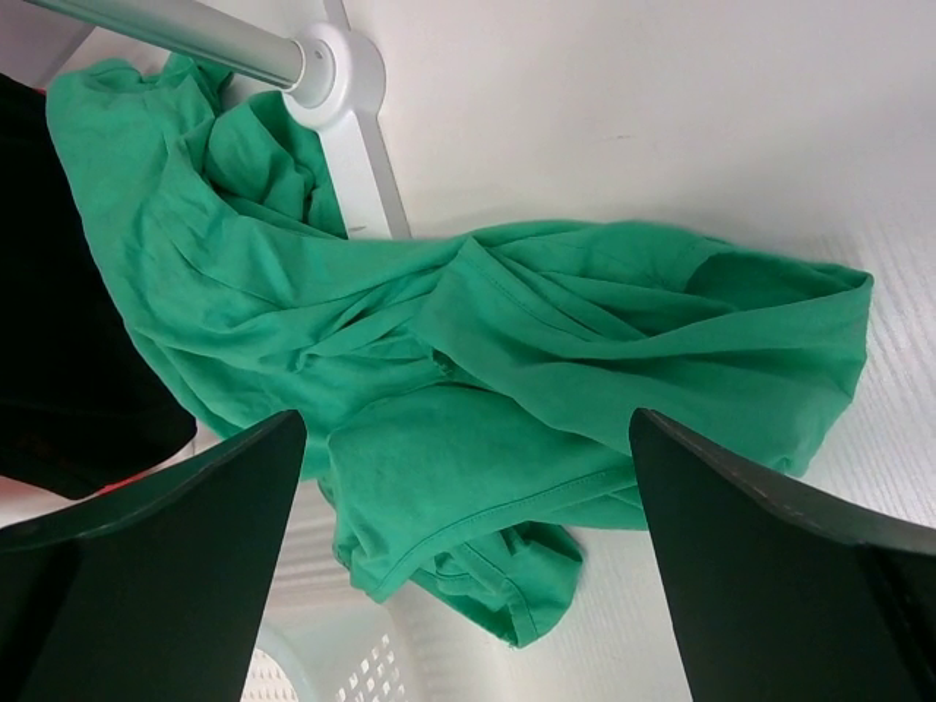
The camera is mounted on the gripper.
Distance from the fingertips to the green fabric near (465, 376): 12.7 cm.
